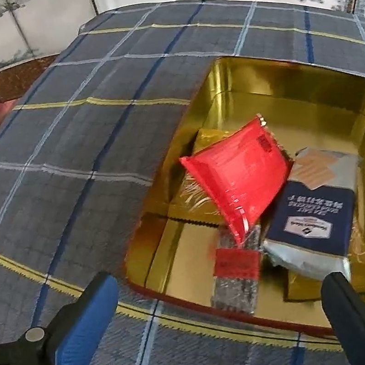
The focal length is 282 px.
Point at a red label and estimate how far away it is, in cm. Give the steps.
Pixel: (238, 271)
Endpoints: (214, 262), (260, 264)
Apparent size = √((260 - 214)² + (264 - 262)²) = 46 px
Physical size ≈ 2.8 cm
Distance from the camera = focal length · physical size / apparent size = 282 · 2.8 / 46 = 17.2 cm
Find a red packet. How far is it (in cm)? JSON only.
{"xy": [244, 175], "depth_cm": 18.8}
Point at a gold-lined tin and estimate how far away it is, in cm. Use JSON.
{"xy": [312, 88], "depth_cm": 27.0}
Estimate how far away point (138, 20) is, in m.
0.45
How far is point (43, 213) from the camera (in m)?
0.24
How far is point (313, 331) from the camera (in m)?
0.14
